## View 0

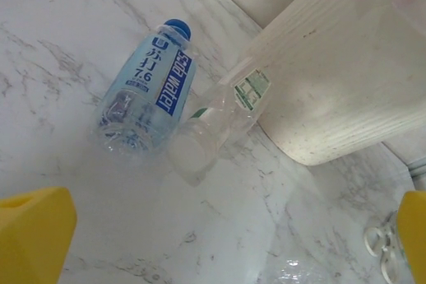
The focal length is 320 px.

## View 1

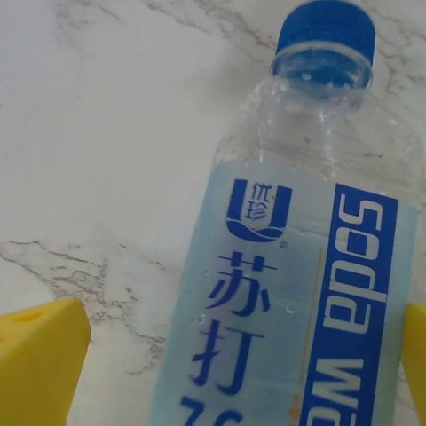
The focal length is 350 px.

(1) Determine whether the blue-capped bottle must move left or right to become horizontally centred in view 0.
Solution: right
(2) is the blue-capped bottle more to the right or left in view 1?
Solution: right
